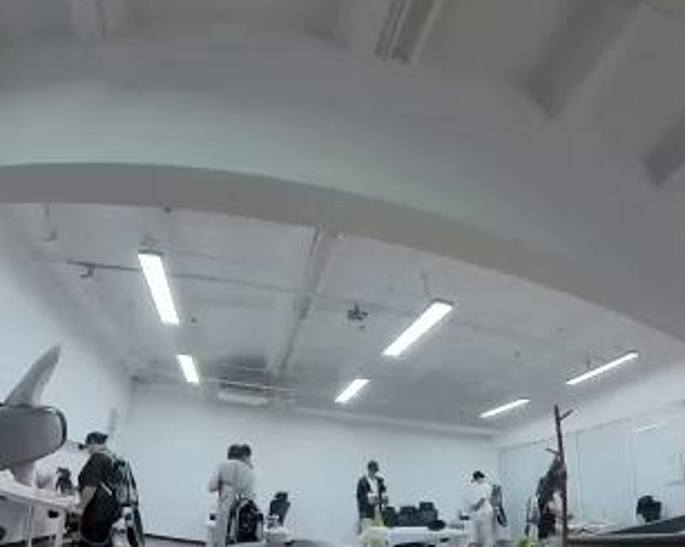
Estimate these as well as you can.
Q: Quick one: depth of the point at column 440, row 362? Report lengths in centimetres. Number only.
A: 579.8
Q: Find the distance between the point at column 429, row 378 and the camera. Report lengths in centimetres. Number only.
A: 635.4
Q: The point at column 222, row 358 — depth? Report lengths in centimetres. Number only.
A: 570.5
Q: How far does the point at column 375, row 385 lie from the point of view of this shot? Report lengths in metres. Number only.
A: 6.608
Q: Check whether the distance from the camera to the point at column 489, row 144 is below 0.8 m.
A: no
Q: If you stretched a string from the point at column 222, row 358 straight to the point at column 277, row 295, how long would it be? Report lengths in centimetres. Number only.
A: 239.9
